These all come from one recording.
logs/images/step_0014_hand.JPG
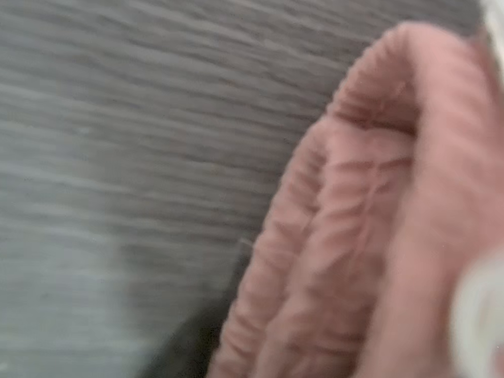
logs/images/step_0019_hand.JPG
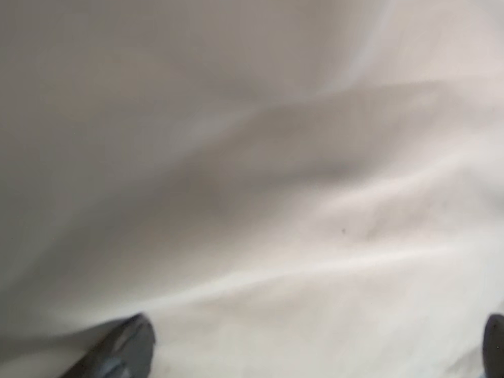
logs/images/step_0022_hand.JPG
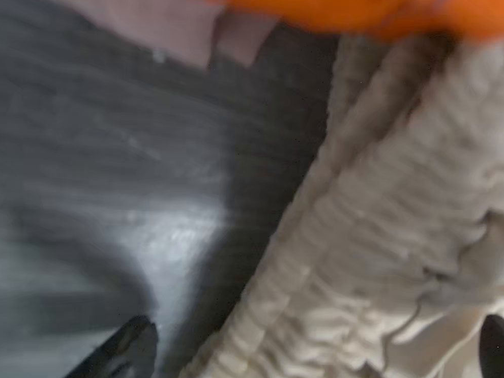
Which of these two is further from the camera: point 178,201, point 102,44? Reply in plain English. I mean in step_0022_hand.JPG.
The farther one is point 178,201.
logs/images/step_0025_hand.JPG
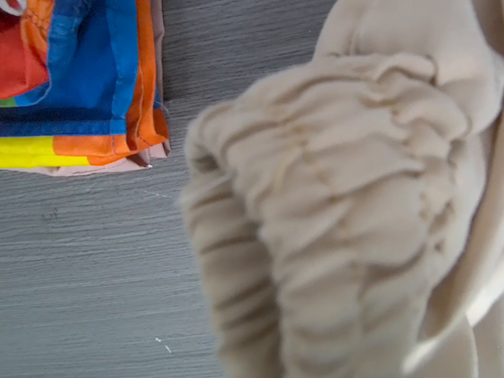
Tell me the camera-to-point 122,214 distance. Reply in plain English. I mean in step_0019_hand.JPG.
Its depth is about 9.1 cm.
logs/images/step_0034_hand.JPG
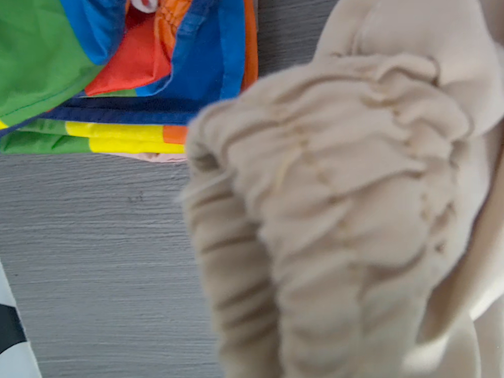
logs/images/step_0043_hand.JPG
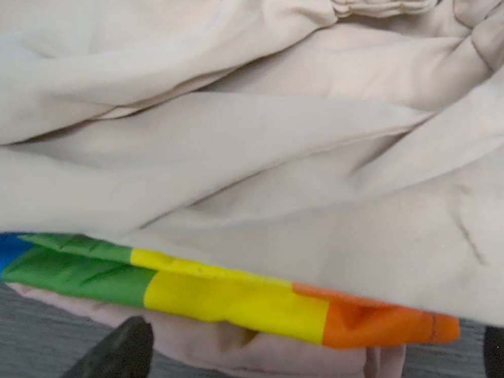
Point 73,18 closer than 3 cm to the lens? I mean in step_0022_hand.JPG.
No.
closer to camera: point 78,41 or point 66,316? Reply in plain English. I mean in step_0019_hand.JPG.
Point 78,41 is the nearer one.
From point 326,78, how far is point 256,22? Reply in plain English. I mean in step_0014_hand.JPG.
About 2.0 cm apart.
